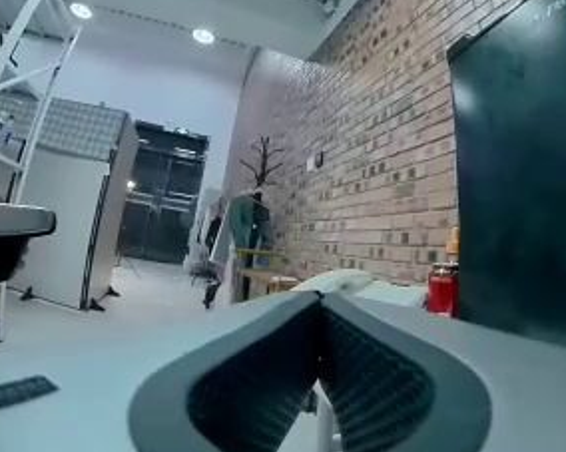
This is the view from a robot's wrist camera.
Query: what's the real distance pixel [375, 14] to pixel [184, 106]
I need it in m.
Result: 4.67
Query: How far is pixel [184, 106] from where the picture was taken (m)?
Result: 5.23
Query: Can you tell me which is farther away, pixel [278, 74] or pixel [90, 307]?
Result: pixel [278, 74]
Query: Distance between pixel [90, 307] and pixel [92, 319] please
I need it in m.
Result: 0.28
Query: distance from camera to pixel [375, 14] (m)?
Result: 1.32
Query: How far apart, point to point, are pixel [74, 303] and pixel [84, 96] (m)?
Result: 4.15
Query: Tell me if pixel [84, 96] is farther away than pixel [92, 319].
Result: Yes
